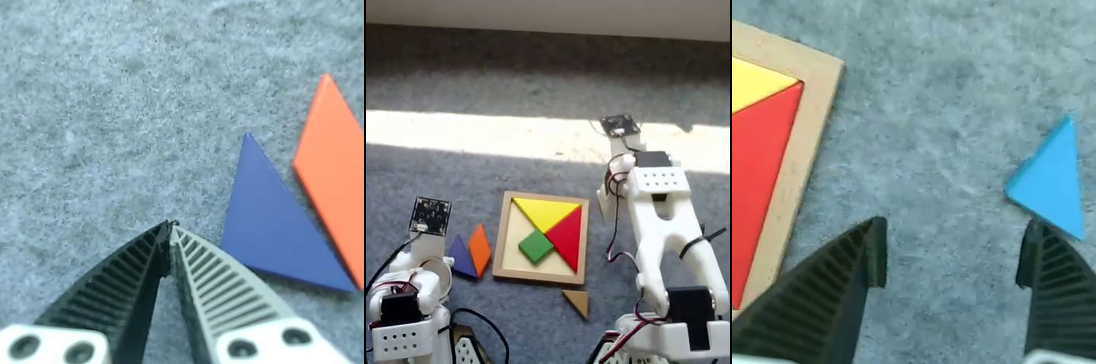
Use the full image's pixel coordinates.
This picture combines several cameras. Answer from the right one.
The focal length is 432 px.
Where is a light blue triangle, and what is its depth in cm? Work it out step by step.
Location: (1053, 183)
Opposite edges: (1007, 184), (1078, 177)
Size in the image = √((1078 - 1007)² + (184 - 177)²) = 71 px
True size ≈ 2.4 cm
Depth = focal length × true size / size in the image = 432 × 2.4 / 71 = 14.6 cm
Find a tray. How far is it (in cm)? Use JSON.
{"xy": [813, 154], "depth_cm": 14.5}
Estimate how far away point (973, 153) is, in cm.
15.3
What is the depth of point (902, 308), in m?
0.175
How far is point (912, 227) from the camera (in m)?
0.163
